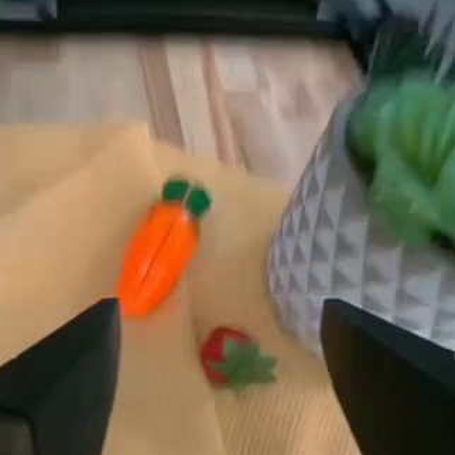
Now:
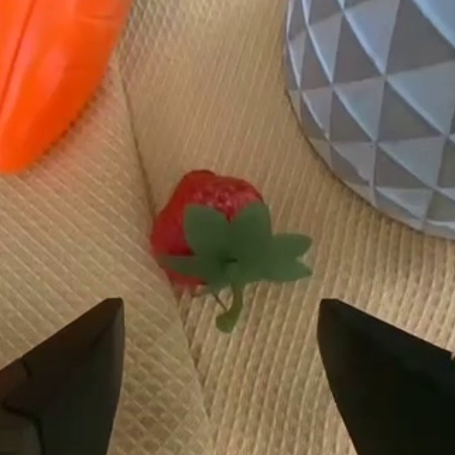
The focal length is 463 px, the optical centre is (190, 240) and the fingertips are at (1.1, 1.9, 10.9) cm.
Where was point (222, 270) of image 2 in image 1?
[235, 373]
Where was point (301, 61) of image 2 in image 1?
[274, 282]
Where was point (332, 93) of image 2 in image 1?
[288, 299]
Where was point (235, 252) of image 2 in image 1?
[242, 364]
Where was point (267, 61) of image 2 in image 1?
[256, 278]
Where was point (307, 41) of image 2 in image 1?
[277, 275]
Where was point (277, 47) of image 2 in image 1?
[261, 271]
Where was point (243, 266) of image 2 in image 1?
[245, 370]
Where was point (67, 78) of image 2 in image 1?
[166, 277]
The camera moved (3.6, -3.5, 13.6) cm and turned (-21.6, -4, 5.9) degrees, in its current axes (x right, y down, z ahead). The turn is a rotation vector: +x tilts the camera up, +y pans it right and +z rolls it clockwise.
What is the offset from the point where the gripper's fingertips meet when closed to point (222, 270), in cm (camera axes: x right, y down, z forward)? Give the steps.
In image 1: (235, 373)
Lens distortion: small
With the camera's turn undone = (235, 373) rotated by (21.6, 4, -5.9) degrees = (270, 189)
Disparity in y = 189 - 270 = -81 px
Pixels from centre = 189 - 240 = -51 px
Depth = (focal length * move down - pixels from centre * move ahead) / disparity = (463 * (-3.5) - (-51) * 13.6) / (-81) = (-1620.5 - (-693.6)) / (-81) = -926.9 / (-81) = 11.4 cm
Right of the camera = (x - centre x) * depth / focal length = (222 - 190) * 11.4 / 463 = 0.8 cm
Down from the camera = (y - centre y) * depth / focal length = (270 - 240) * 11.4 / 463 = 0.7 cm
From the fingertips = (right, down, depth) - fingertips = (0.8, 0.7, 11.4) - (1.1, 1.9, 10.9) = (-0.3, -1.2, 0.5) cm
Would closing now pinch that exact spot? maybe
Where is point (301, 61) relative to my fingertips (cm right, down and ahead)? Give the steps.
In image 1: (274, 282)
Lens distortion: small
With the camera's turn undone = (274, 282) rotated by (21.6, 4, -5.9) degrees = (307, 92)
Disparity in y = 92 - 61 = 31 px
Pixels from centre = 92 - 240 = -148 px
Depth = (focal length * move down - pixels from centre * move ahead) / disparity = (463 * (-3.5) - (-148) * 13.6) / 31 = (-1620.5 - (-2012.8)) / 31 = 392.3 / 31 = 12.7 cm
Right of the camera = (x - centre x) * depth / focal length = (301 - 190) * 12.7 / 463 = 3.0 cm
Down from the camera = (y - centre y) * depth / focal length = (61 - 240) * 12.7 / 463 = -4.9 cm
From the fingertips = (right, down, depth) - fingertips = (3.0, -4.9, 12.7) - (1.1, 1.9, 10.9) = (1.9, -6.8, 1.8) cm
Would closing now pinch that exact spot? no
